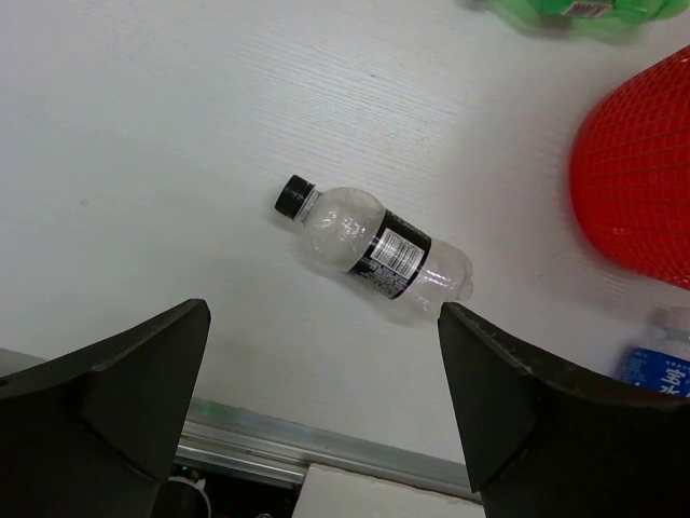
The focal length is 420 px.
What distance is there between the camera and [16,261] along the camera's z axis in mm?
317

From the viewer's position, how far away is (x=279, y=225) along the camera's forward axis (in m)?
0.337

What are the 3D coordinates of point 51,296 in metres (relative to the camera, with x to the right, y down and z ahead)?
(-0.220, 0.025, 0.323)

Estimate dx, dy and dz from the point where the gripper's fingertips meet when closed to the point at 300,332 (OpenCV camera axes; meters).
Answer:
(-0.025, 0.041, 0.201)

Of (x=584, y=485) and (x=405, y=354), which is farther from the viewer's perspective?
(x=405, y=354)

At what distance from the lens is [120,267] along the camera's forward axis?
327 mm

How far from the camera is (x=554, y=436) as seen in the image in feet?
0.229

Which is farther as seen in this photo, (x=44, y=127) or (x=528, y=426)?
(x=44, y=127)

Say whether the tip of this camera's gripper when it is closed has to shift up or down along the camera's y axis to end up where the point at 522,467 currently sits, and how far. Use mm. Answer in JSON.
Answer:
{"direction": "down", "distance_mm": 23}

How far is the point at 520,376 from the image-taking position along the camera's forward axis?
83mm

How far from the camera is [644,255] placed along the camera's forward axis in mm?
306

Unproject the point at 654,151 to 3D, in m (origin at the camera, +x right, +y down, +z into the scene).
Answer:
(0.203, -0.071, 0.267)

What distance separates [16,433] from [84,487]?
2.4 centimetres

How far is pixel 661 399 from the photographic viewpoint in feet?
0.208

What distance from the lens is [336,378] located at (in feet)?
1.180

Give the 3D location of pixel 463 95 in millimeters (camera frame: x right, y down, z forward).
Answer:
(102, -136, 342)

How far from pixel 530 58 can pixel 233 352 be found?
34.3 cm

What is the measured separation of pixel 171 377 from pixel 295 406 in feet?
0.839

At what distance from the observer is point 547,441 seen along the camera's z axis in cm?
7.2

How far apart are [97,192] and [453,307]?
0.292 m

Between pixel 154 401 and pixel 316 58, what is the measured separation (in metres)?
0.291

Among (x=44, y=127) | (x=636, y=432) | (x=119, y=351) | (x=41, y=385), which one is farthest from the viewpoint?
(x=44, y=127)

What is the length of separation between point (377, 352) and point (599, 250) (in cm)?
21.3

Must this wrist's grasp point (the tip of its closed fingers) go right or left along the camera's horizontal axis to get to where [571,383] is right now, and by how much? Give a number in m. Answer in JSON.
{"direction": "right", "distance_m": 0.048}

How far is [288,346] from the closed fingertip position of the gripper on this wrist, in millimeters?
211

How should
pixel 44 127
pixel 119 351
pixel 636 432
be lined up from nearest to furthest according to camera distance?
pixel 636 432
pixel 119 351
pixel 44 127

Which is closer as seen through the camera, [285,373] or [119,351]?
[119,351]
